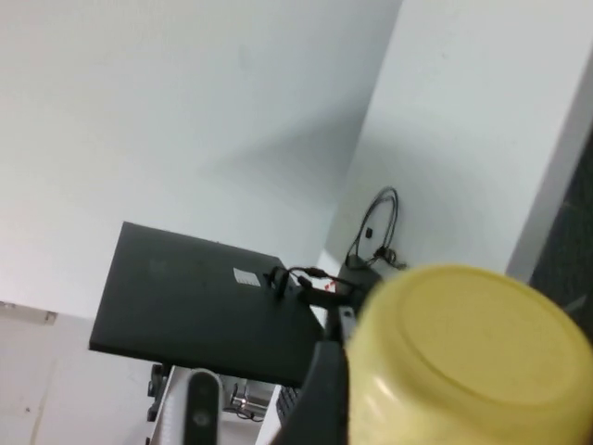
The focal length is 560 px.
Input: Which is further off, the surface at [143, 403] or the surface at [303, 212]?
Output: The surface at [143, 403]
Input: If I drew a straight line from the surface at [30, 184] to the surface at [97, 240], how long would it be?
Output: 0.19 m
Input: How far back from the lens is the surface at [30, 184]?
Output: 1.25 m
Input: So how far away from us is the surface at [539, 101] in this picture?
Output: 0.63 m
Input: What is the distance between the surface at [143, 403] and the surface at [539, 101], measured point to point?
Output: 2.39 m
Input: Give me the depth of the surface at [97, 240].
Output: 1.32 m
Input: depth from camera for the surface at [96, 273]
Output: 1.36 m
